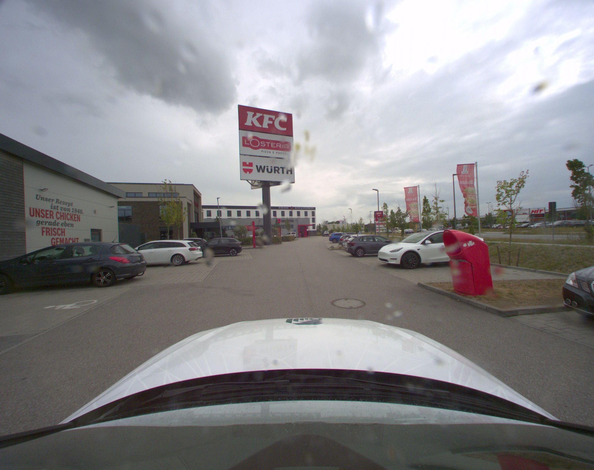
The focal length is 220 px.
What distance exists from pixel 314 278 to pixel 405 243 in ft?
15.9

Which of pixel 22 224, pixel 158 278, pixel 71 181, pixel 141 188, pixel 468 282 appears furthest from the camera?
pixel 141 188

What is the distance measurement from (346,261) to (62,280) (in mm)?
11584

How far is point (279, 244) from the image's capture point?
108ft

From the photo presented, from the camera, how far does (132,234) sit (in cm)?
2180

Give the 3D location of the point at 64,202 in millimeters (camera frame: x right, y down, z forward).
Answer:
(-14211, -1833, 13332)

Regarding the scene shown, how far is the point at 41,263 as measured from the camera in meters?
6.93

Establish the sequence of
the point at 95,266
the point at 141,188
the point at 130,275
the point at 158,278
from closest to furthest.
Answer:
1. the point at 95,266
2. the point at 130,275
3. the point at 158,278
4. the point at 141,188

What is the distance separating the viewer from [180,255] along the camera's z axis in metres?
12.6

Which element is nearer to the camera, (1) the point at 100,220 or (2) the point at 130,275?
(2) the point at 130,275

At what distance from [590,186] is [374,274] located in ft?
67.6

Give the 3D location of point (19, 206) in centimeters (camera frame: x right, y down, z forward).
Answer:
(-1328, -126, 1047)

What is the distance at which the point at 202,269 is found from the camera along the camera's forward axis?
1072 cm

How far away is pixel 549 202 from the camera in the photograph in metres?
18.4

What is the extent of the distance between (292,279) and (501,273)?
24.4ft

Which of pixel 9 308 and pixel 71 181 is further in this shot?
pixel 71 181

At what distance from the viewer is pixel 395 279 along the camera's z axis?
7227mm

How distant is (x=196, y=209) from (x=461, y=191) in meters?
37.6

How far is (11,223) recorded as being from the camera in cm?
1010

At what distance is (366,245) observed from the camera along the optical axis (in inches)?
573

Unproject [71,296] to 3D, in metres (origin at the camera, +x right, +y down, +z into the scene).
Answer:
(-6.27, 1.69, 6.08)

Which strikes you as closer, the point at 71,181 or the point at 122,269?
the point at 122,269

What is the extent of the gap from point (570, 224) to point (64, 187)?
227 ft
